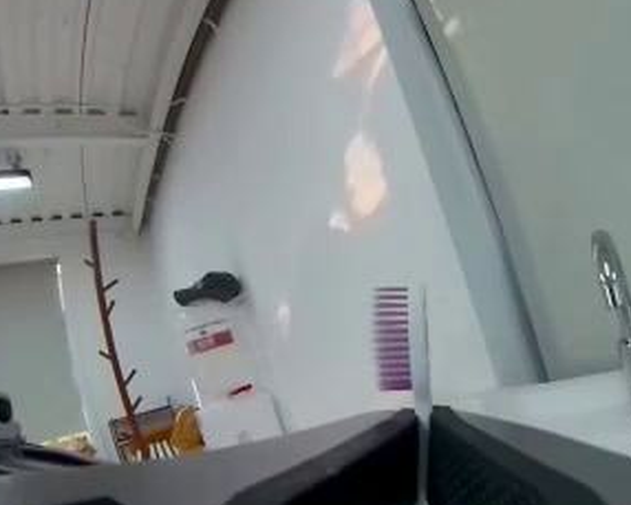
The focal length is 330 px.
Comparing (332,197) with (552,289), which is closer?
(552,289)

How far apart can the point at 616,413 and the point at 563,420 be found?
3.26 inches

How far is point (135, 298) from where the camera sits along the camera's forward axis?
12.566 ft

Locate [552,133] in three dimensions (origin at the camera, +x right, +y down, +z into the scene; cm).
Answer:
(45.2, -24.4, 51.8)

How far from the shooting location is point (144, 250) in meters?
4.02

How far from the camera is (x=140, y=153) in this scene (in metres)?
2.86

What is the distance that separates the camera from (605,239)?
0.25 meters

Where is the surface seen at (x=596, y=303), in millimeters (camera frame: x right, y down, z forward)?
(517, 103, 470)

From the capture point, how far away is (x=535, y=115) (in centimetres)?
54.4

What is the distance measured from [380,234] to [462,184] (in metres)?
0.21

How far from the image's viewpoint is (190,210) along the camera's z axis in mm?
2193

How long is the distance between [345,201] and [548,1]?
2.195ft

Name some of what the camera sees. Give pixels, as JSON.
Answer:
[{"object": "toothbrush", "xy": [398, 340]}]

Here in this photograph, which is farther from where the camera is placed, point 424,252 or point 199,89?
point 199,89

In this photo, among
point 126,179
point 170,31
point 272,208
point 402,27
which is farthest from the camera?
point 126,179

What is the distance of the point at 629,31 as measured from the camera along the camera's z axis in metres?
0.35

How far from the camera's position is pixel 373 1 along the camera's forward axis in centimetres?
72.0

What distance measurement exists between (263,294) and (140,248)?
10.756 ft
